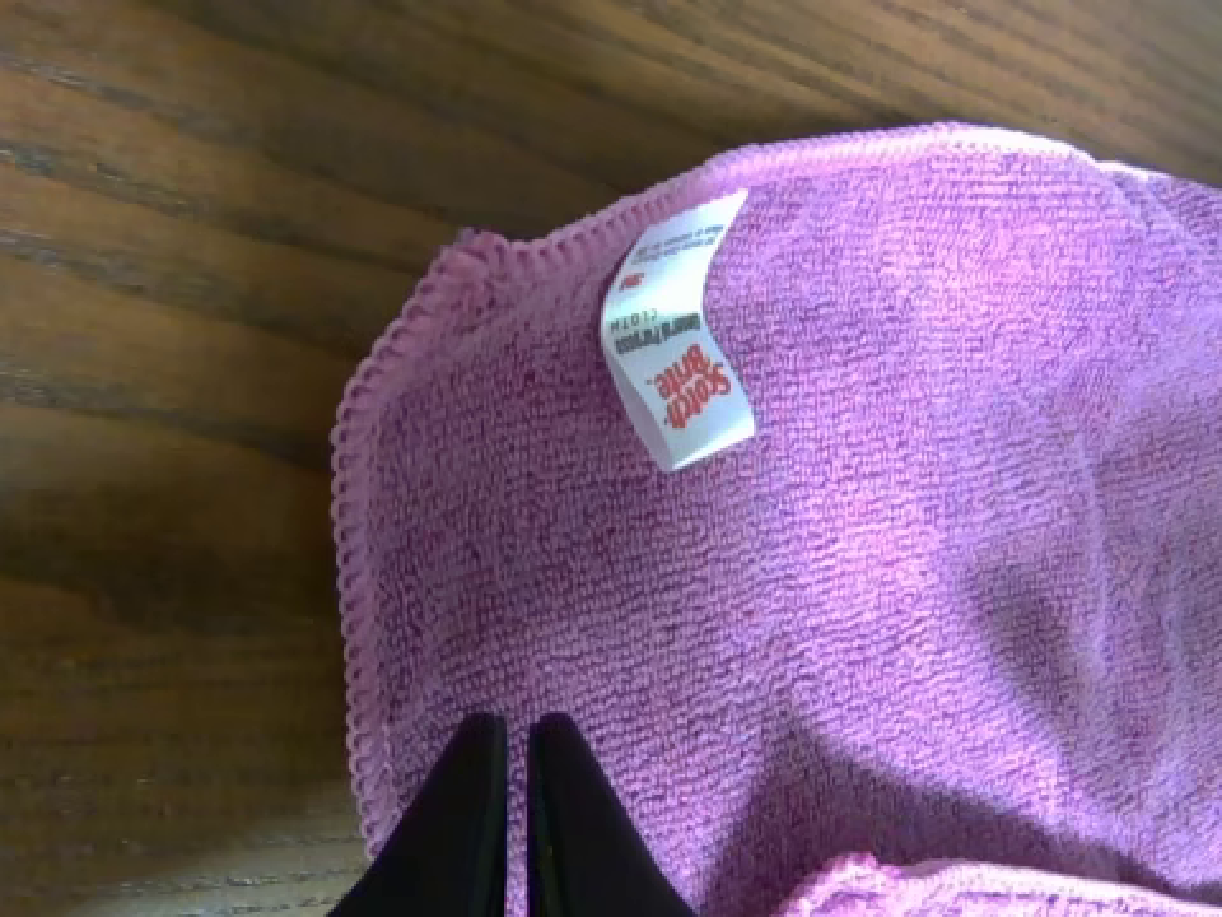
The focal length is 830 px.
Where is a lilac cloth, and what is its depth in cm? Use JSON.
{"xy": [915, 638], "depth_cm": 13.7}
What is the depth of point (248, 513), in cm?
9.9
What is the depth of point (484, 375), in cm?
10.5
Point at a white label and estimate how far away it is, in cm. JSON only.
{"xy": [683, 393], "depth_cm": 11.4}
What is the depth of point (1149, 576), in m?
0.164
